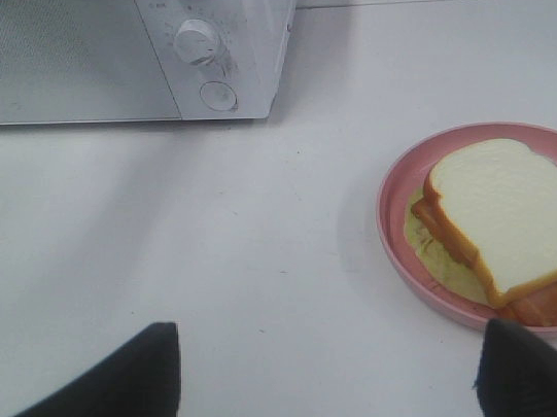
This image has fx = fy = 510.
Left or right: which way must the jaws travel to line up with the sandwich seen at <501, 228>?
right
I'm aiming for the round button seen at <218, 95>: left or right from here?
left
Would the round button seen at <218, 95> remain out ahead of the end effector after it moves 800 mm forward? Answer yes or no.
No.
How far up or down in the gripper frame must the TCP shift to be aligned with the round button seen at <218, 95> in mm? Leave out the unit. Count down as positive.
-11
